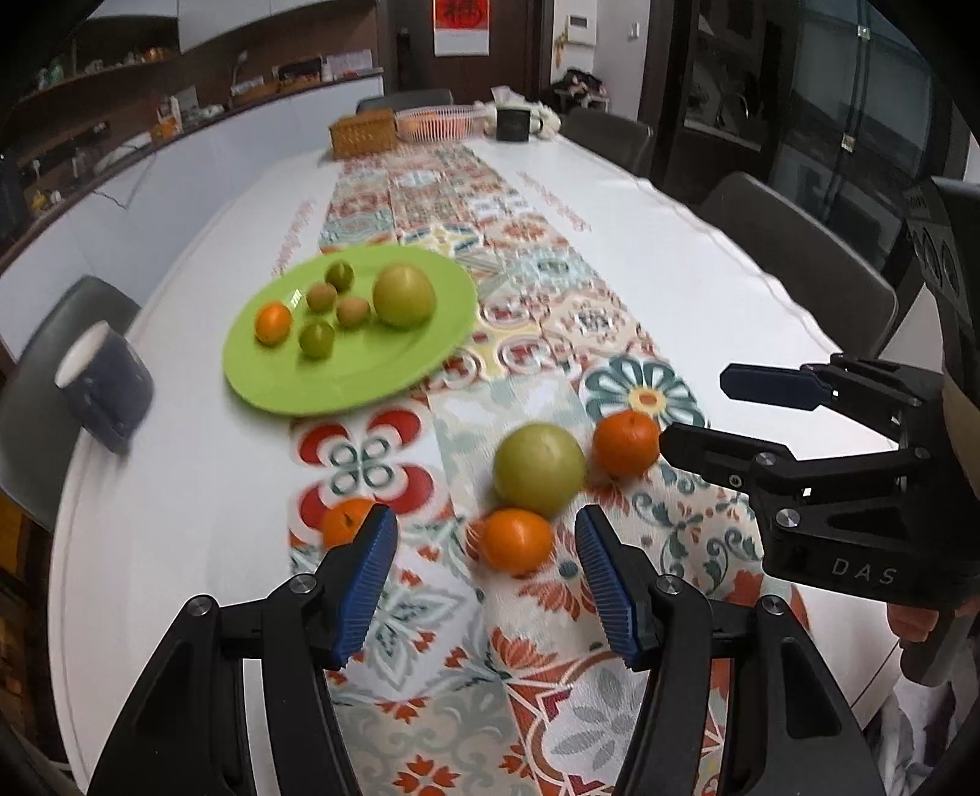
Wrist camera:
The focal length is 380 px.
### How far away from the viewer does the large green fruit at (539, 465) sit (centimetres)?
17.6cm.

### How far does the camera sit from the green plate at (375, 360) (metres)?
0.265m.

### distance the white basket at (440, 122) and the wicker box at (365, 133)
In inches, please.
7.3in.

